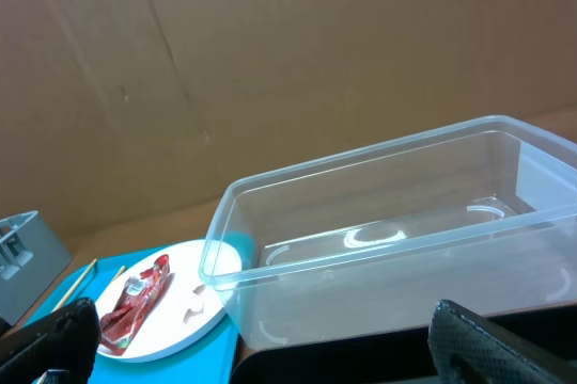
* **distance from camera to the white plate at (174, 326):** 36.7 cm
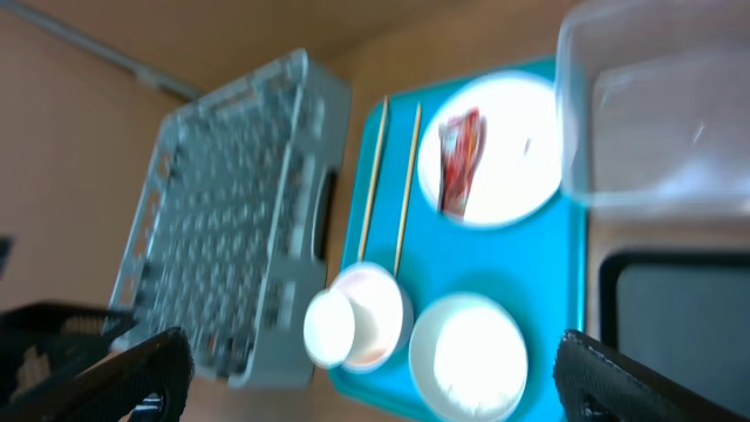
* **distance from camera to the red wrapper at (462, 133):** 47.1 cm
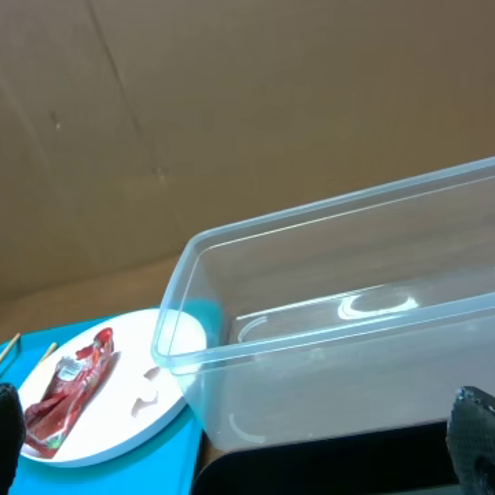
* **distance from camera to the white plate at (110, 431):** 36.0 cm
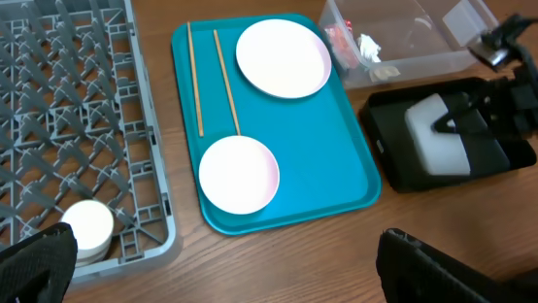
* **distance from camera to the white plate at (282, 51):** 62.8 cm
